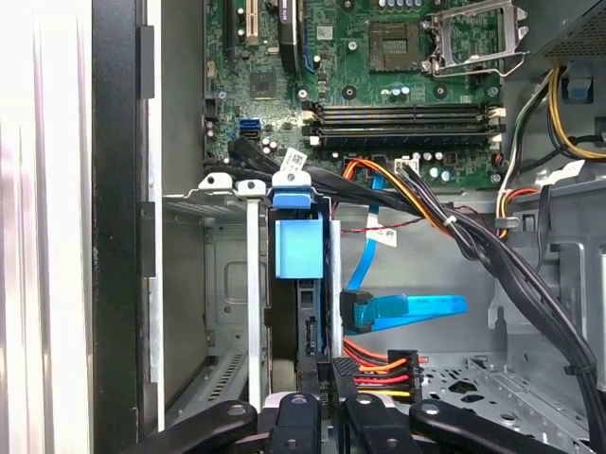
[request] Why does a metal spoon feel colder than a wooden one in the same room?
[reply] Metal conducts heat away from the skin faster than wood does.
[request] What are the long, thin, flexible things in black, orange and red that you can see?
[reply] Cables and wires
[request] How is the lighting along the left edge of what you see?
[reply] It is very bright there, with strong glare on a pale, shiny surface.
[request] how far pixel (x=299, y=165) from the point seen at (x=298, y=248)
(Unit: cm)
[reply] 8.7 cm
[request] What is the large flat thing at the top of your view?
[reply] It is a computer motherboard.
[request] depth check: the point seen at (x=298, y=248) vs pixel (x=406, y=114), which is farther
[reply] pixel (x=406, y=114)
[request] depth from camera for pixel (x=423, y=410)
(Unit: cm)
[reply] 10.7 cm
